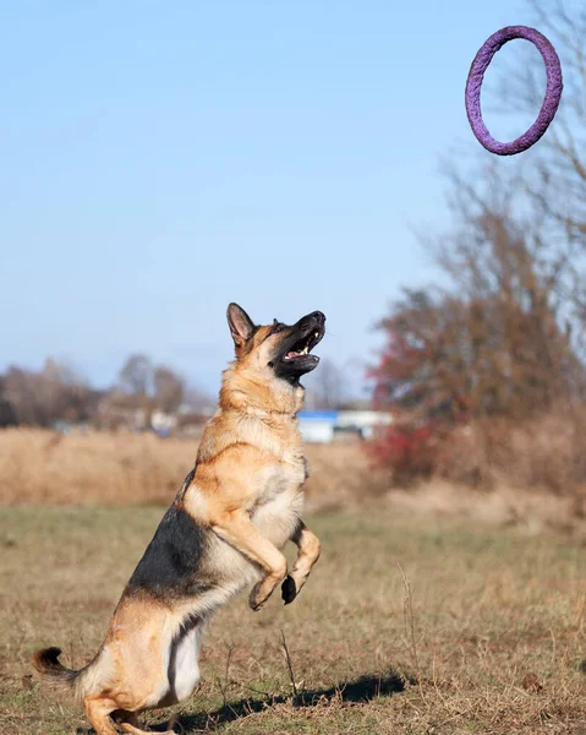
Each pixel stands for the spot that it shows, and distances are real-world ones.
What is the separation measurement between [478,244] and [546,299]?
3447 millimetres

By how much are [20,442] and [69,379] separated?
36202 millimetres

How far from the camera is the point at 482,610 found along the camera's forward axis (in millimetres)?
11492

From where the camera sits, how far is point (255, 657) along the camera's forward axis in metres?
9.12

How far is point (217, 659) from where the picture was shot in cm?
907

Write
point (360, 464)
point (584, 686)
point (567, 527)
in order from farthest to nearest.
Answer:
point (360, 464)
point (567, 527)
point (584, 686)

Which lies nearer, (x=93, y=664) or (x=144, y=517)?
(x=93, y=664)

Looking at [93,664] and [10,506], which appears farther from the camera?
[10,506]

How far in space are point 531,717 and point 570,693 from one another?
61 cm

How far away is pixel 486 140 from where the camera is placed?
7.89 meters

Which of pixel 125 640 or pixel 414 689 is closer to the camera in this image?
pixel 125 640

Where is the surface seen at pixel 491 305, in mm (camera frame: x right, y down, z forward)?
(6205, -1934, 33062)

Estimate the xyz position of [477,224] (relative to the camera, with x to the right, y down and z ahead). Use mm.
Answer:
(5931, -4576, 33906)

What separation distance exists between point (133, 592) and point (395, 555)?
40.2ft

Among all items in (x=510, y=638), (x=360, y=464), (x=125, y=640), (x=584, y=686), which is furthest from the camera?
(x=360, y=464)

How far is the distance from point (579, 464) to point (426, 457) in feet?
25.7

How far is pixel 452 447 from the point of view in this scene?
3142 centimetres

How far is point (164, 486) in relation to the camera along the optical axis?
96.2ft

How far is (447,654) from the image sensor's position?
361 inches

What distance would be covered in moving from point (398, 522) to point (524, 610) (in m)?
14.4

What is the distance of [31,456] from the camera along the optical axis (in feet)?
94.7

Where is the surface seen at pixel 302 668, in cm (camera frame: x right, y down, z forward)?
(8, 247, 869)

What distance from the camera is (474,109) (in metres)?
8.09
